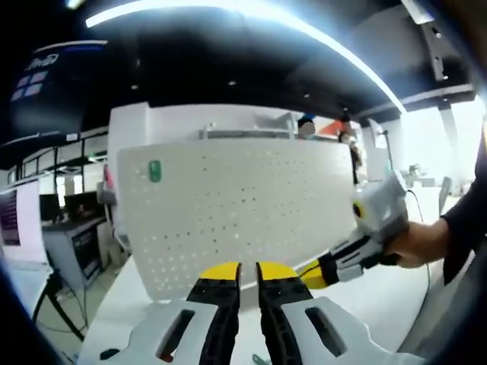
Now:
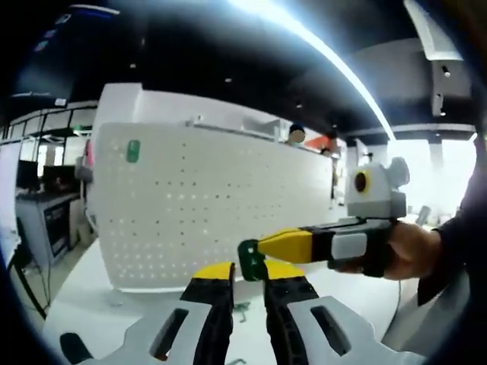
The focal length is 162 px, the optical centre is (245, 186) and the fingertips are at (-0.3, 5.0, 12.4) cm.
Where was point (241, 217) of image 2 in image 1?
[269, 216]
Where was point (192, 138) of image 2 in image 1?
[210, 150]
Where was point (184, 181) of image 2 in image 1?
[209, 191]
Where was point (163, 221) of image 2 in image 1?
[194, 232]
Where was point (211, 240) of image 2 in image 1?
[243, 244]
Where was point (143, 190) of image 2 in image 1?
[170, 206]
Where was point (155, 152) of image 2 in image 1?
[176, 168]
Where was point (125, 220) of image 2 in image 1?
[157, 237]
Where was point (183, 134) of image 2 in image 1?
[201, 147]
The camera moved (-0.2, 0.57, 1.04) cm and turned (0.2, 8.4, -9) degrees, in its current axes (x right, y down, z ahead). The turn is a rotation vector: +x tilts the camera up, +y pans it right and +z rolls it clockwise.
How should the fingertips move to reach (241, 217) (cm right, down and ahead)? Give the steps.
Match in image 1: (269, 216)
Lens distortion: small
Corrected for the turn = (269, 216) rotated by (-0.2, -8.4, 9) degrees = (240, 218)
Parallax in x = 240 - 241 = -1 px, too small to triangulate
Depth by eye ≈ 37.7 cm
Right of the camera = (x - centre x) * depth / focal length = (241 - 245) * 37.7 / 162 = -0.9 cm
Down from the camera = (y - centre y) * depth / focal length = (217 - 186) * 37.7 / 162 = 7.2 cm
From the fingertips = (right, down, depth) - fingertips = (-0.9, 7.2, 37.7) - (-0.3, 5.0, 12.4) = (-0.6, 2.2, 25.3) cm
Would closing now pinch that exact spot? no
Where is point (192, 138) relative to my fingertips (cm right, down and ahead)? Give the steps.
Match in image 1: (210, 150)
Lens distortion: small
Corrected for the turn = (210, 150) rotated by (-0.2, -8.4, 9) degrees = (191, 142)
Parallax in y = 142 - 138 = 4 px, too small to triangulate
Depth by eye ≈ 30.7 cm
Right of the camera ≈ -10.9 cm
Down from the camera ≈ -9.6 cm
From the fingertips = (right, down, depth) - fingertips = (-10.9, -9.6, 30.7) - (-0.3, 5.0, 12.4) = (-10.6, -14.6, 18.3) cm
Would closing now pinch that exact spot? no
